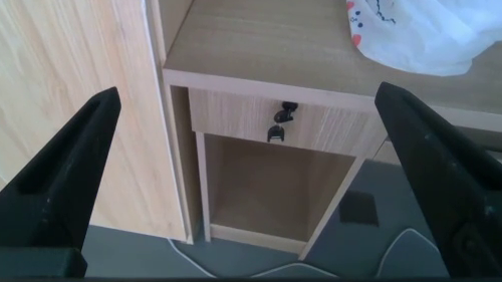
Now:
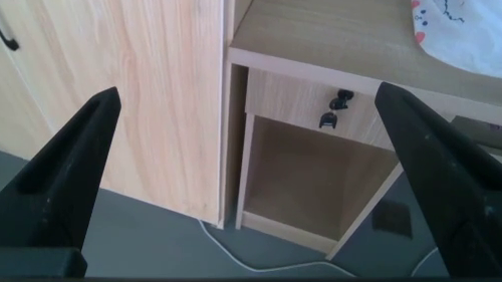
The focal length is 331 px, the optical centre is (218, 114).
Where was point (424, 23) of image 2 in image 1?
[359, 25]
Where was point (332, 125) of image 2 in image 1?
[281, 138]
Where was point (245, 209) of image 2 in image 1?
[212, 222]
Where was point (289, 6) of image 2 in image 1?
[225, 17]
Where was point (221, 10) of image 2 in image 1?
[146, 32]
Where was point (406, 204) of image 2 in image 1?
[370, 194]
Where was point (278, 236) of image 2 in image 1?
[249, 244]
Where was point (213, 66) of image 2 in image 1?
[150, 89]
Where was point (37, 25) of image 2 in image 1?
out of view
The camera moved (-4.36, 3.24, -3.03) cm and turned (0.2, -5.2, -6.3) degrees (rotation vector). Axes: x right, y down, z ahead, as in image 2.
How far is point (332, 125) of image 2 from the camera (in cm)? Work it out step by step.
Same point in image 1: (281, 138)
Lens distortion: small
With the camera's turn undone = (281, 138) rotated by (-0.2, 5.2, 6.3) degrees = (310, 148)
Disparity in y = 148 - 125 = 23 px
Pixels from centre = 148 - 114 = 34 px
Depth = (focal length * move down - pixels from centre * move ahead) / disparity = (331 * 3.24 - 34 * (-3.03)) / 23 = (1072.44 - (-103.02)) / 23 = 1175.46 / 23 = 51.1 cm
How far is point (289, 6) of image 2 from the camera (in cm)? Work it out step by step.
Same point in image 1: (225, 17)
Lens distortion: small
With the camera's turn undone = (225, 17) rotated by (-0.2, 5.2, 6.3) degrees = (266, 21)
Disparity in x = 266 - 289 = -23 px
Pixels from centre = 266 - 218 = 48 px
Depth = (focal length * move right - pixels from centre * move ahead) / disparity = (331 * (-4.36) - 48 * (-3.03)) / (-23) = (-1443.16 - (-145.44)) / (-23) = -1297.72 / (-23) = 56.4 cm
